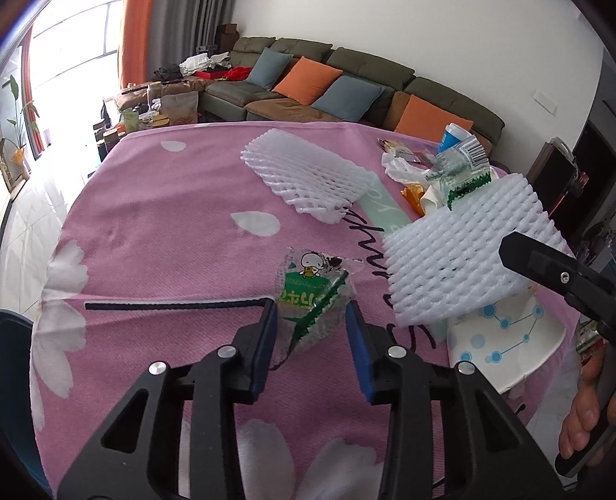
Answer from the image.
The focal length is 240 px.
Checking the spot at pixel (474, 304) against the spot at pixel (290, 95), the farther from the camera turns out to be the spot at pixel (290, 95).
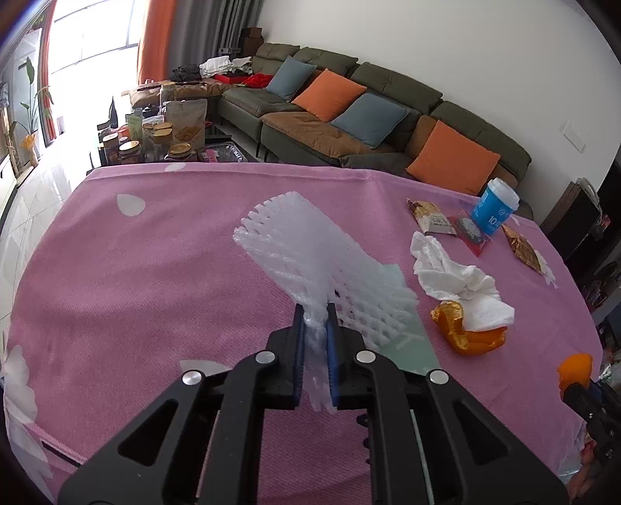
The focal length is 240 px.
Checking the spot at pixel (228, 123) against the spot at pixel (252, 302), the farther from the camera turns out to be the spot at pixel (228, 123).
